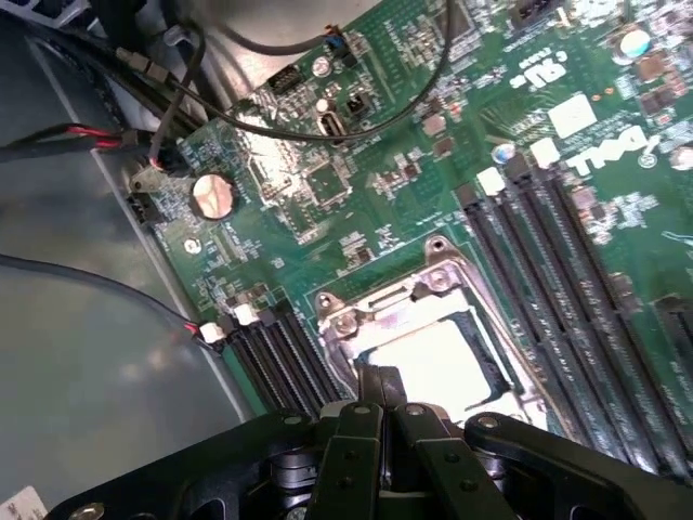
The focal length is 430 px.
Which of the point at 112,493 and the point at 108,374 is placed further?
the point at 108,374

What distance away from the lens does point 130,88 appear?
0.202 meters

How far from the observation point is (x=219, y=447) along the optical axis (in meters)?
0.092

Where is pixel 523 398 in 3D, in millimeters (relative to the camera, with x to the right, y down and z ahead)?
(76, 57, 182)

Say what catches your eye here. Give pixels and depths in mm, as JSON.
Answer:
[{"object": "black-framed socket", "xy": [356, 325], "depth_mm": 190}, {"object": "green motherboard", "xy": [325, 183], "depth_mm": 187}, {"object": "cpu", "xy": [433, 363], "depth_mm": 182}, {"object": "coin battery", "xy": [213, 196], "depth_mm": 195}]

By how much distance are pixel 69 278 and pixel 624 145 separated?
215mm

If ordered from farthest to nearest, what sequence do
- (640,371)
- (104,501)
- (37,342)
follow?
(640,371), (37,342), (104,501)

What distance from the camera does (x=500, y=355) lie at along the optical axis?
0.179 metres

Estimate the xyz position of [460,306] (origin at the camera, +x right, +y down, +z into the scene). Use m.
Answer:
(0.047, 0.017, 0.176)

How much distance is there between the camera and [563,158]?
164 millimetres

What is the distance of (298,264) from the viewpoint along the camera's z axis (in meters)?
0.197

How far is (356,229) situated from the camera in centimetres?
18.8

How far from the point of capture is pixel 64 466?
130mm

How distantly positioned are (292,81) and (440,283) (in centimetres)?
10.5

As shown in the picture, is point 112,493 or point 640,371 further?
point 640,371

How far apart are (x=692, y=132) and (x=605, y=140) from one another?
0.028 meters

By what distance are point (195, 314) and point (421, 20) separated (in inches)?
6.58

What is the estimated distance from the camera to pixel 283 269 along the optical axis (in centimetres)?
19.9
